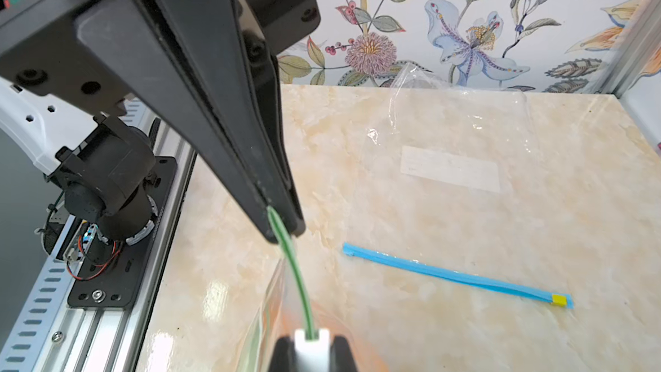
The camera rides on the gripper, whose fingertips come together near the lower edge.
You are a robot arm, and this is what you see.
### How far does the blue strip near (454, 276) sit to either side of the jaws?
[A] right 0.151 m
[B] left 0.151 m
[A] right 0.151 m

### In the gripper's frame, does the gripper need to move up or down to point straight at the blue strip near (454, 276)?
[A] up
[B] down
[B] down

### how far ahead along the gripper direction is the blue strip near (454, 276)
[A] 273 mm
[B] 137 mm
[A] 273 mm

